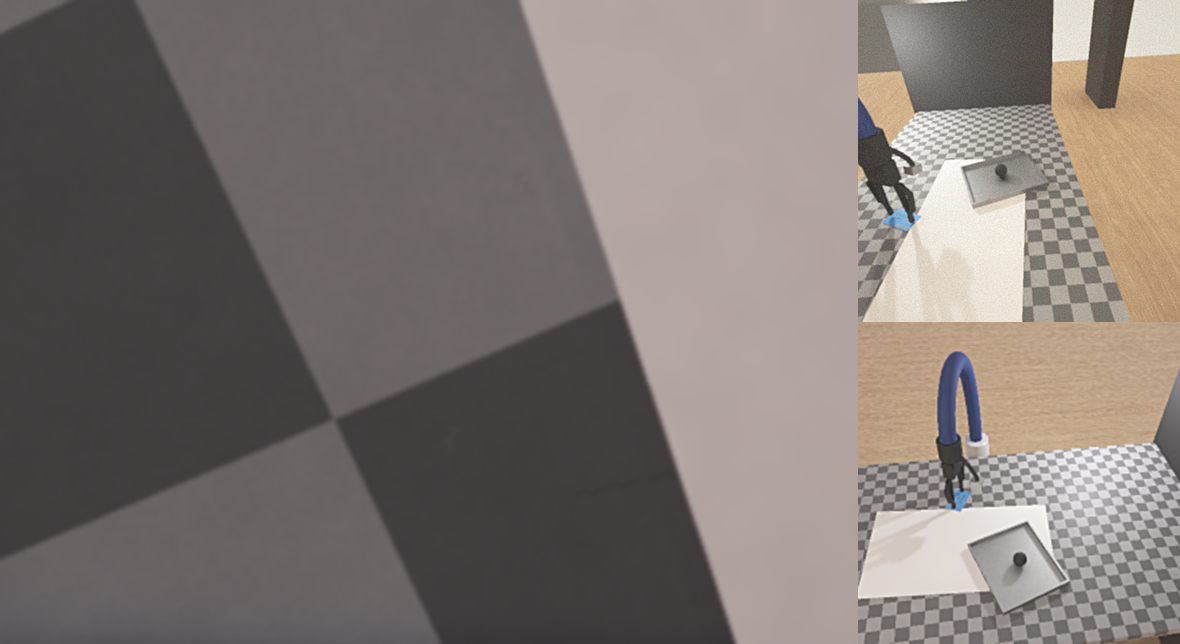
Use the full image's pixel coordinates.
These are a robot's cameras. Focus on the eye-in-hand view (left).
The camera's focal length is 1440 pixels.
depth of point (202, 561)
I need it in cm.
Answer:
~11 centimeters
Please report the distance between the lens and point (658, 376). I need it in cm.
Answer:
~10 centimeters
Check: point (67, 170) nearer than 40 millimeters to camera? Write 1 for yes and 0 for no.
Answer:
0
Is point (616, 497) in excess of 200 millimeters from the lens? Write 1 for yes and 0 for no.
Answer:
0
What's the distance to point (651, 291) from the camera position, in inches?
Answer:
~4 inches
